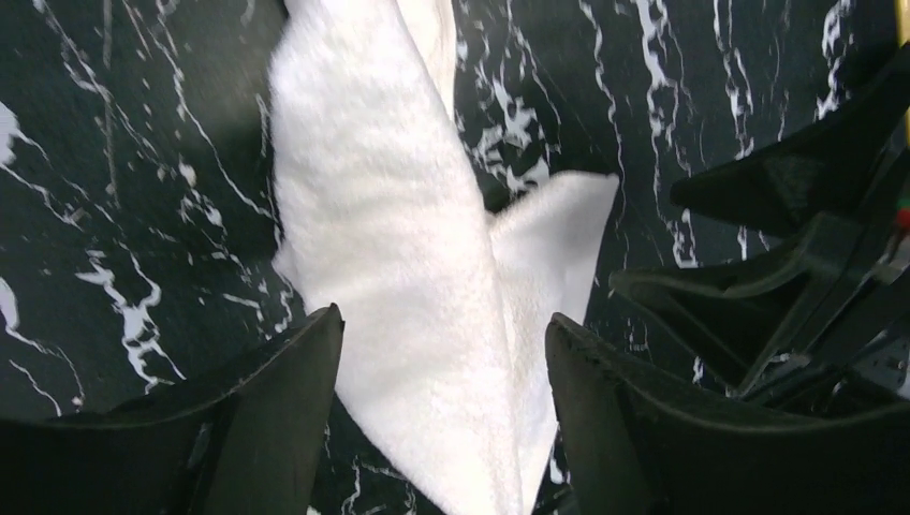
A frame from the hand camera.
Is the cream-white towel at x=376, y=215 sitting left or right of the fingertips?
left
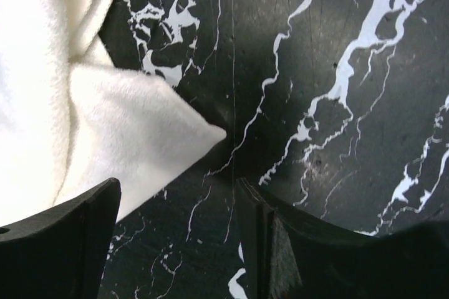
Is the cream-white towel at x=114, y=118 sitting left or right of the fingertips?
left
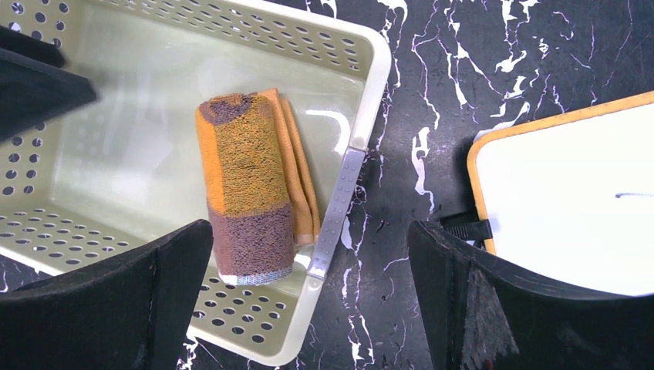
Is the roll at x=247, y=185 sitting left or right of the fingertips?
left
